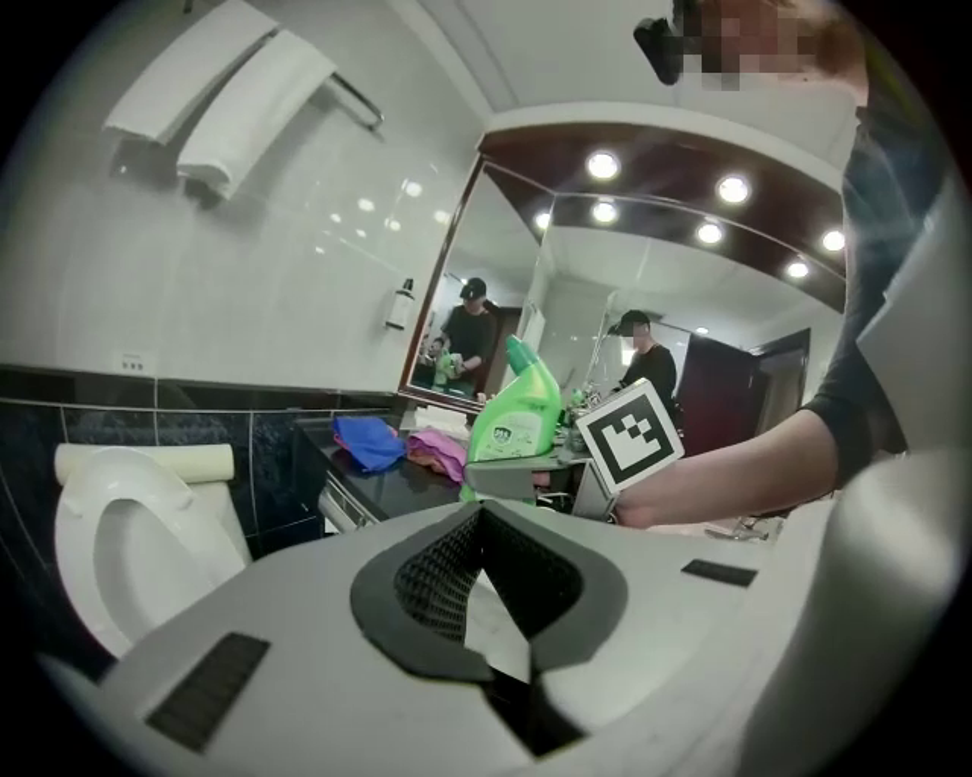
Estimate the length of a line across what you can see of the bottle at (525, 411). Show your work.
Physical size ≈ 6.7 cm
Edge pixels: (493, 399), (556, 424)
Size in the image = √((556 - 493)² + (424 - 399)²) = 68 px
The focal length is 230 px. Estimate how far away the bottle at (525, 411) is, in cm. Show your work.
Depth = focal length × physical size / size in the image = 230 × 6.7 / 68 = 22.7 cm
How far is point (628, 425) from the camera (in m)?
0.142
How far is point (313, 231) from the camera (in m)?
0.418
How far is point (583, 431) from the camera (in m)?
0.153
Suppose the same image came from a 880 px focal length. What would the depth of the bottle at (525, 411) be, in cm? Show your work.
Depth = focal length × physical size / size in the image = 880 × 6.7 / 68 = 86.7 cm
